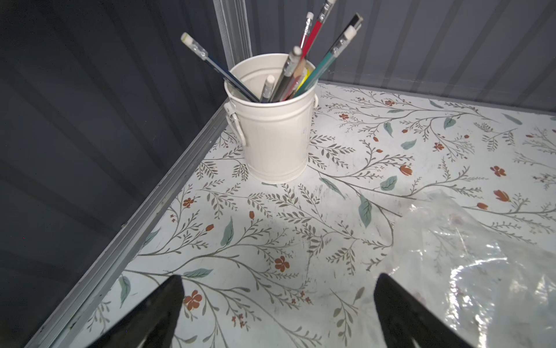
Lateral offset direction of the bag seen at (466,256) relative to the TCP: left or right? Right.
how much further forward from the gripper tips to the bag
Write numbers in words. Eight centimetres.
